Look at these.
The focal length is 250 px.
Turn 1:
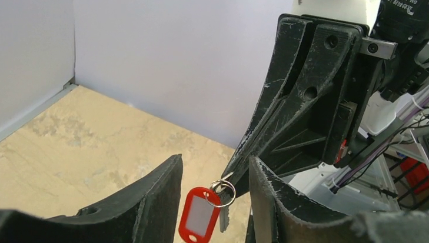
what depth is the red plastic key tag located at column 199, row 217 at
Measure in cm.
15.6 centimetres.
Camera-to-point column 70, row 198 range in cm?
63.9 centimetres.
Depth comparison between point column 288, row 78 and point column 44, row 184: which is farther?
Point column 44, row 184.
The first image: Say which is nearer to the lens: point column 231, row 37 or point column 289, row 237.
Point column 289, row 237.
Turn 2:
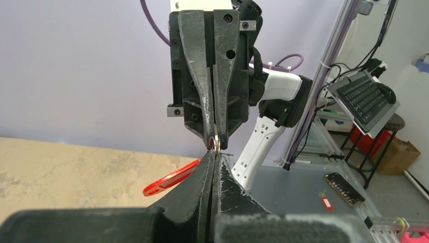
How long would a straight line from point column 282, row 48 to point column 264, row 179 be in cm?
45.2 centimetres.
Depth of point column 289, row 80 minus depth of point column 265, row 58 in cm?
-27.5 centimetres.
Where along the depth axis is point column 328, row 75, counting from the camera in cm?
76.8 centimetres.
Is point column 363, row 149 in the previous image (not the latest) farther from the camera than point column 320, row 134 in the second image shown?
No.
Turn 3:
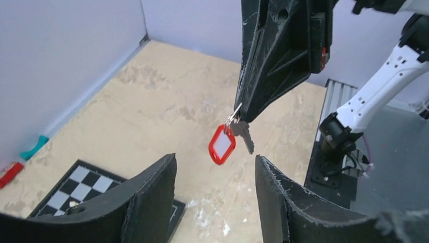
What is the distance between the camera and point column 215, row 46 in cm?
95.7 centimetres.
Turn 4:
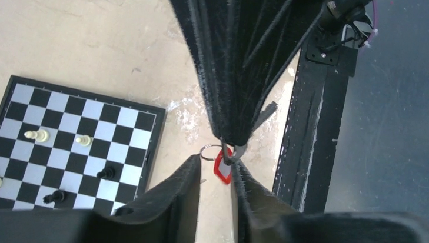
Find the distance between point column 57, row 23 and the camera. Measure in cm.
56.0 centimetres.
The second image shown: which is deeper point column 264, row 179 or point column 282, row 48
Point column 264, row 179.
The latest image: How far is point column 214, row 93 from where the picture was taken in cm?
10.7 centimetres.
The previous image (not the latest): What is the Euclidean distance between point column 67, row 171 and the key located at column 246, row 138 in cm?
61.1 centimetres.
